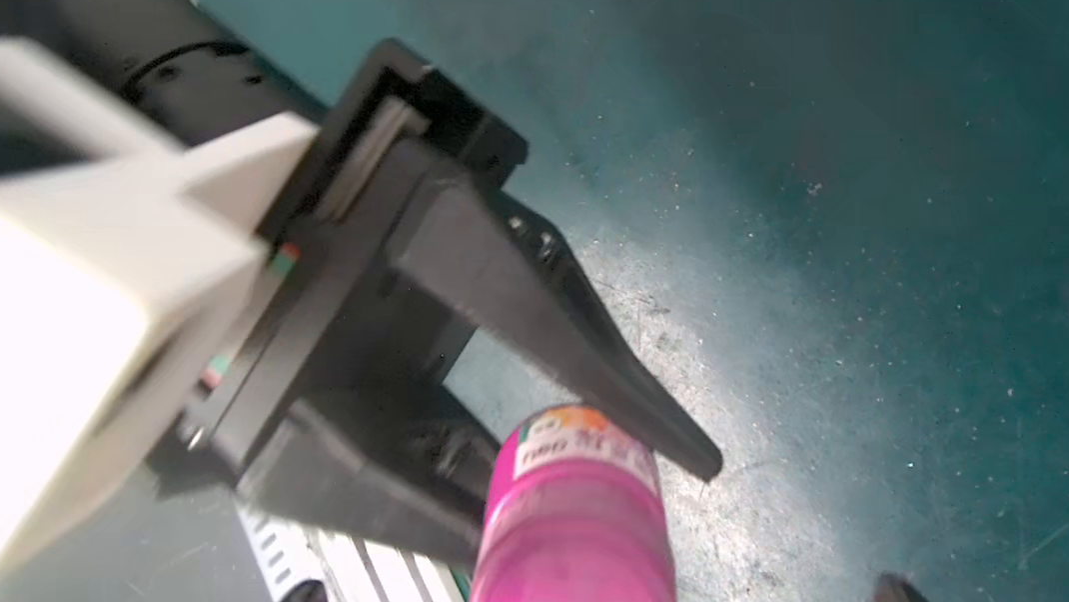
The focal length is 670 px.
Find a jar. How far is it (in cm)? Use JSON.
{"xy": [573, 564], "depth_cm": 10.6}
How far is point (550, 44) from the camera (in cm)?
35.0
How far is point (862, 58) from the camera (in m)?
0.283
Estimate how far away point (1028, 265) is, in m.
0.254
